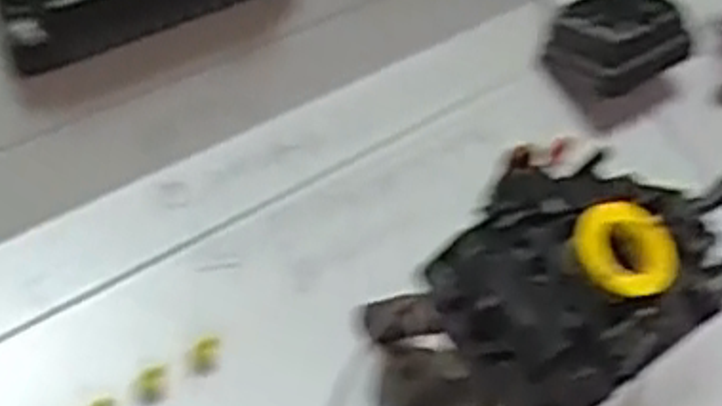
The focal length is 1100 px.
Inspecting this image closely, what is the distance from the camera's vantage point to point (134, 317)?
0.608 m

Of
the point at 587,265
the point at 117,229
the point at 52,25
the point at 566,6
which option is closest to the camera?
the point at 587,265

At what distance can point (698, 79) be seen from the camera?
2.820 ft

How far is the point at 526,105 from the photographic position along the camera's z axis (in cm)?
84.7

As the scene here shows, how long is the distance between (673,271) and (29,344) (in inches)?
13.10

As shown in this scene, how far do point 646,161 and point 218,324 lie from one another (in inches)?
17.16

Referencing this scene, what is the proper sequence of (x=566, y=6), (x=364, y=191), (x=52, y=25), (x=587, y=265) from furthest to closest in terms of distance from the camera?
(x=566, y=6)
(x=364, y=191)
(x=52, y=25)
(x=587, y=265)

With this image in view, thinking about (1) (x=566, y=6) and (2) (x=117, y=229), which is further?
(1) (x=566, y=6)

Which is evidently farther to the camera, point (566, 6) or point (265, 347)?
point (566, 6)

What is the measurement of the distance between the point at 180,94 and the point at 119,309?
139mm

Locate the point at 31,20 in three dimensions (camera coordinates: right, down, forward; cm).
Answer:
(-16.9, -9.4, 57.5)

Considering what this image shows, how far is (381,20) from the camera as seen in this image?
84.8 centimetres

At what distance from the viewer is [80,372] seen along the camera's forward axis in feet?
1.935

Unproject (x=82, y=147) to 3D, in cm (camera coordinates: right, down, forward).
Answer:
(-15.7, -3.2, 63.6)

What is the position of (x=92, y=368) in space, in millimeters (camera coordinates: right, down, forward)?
(-141, 87, 592)

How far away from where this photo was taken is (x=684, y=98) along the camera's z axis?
2.822 feet

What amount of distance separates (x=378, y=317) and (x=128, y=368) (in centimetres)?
14.7

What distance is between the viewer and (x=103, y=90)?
634 millimetres

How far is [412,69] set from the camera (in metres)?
0.807

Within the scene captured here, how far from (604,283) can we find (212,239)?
268mm

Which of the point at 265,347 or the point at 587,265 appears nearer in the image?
the point at 587,265

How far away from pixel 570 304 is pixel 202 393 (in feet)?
0.745

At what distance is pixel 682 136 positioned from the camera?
89.1cm
